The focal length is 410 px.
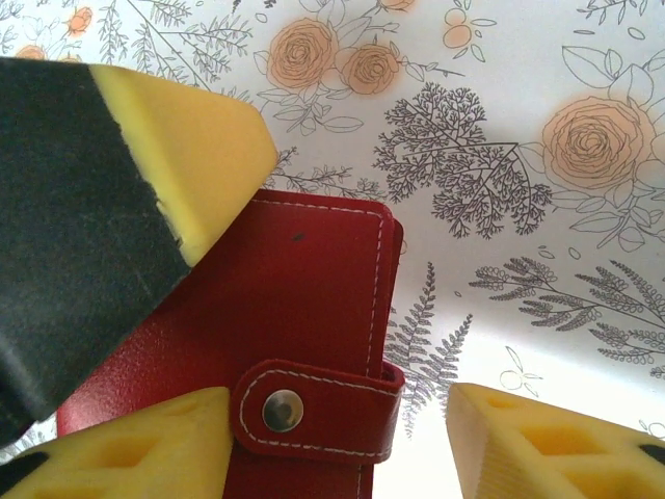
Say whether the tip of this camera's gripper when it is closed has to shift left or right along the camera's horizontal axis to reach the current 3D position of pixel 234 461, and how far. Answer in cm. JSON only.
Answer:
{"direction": "left", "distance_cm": 2.3}

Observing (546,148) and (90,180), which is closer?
(90,180)

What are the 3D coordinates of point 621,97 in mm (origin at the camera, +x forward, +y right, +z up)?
(164, 117, 62)

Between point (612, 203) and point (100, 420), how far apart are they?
0.614ft

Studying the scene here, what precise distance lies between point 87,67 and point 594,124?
0.18 m

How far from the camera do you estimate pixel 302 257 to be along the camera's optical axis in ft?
0.29

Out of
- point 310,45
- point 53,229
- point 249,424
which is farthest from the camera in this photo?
point 310,45

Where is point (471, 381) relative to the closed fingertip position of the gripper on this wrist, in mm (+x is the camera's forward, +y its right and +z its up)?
(79, 57, -20)

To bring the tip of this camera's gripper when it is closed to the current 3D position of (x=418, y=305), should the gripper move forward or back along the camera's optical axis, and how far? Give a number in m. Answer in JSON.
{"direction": "forward", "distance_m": 0.089}

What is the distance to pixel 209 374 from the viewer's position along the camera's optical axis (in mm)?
88

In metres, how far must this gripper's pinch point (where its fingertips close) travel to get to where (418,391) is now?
0.10

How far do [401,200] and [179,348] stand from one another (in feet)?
0.42

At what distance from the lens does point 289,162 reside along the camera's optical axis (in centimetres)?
21.1

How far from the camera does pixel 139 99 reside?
0.06m

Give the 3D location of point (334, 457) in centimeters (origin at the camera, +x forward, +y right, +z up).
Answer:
(8.5, 0.0, -4.4)

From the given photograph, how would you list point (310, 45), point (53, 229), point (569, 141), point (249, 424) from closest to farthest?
point (53, 229) → point (249, 424) → point (569, 141) → point (310, 45)

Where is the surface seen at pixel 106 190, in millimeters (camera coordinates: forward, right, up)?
(63, -36, 9)

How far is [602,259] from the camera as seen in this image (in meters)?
0.16

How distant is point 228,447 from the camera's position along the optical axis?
87mm

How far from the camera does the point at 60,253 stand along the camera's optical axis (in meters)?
0.06

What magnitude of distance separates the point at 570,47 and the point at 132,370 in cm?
20.3

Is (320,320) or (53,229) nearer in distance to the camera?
(53,229)

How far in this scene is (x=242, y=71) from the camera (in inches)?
8.92

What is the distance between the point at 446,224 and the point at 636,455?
129mm

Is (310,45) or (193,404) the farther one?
(310,45)

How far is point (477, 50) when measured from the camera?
185mm

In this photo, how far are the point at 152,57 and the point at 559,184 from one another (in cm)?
24.1
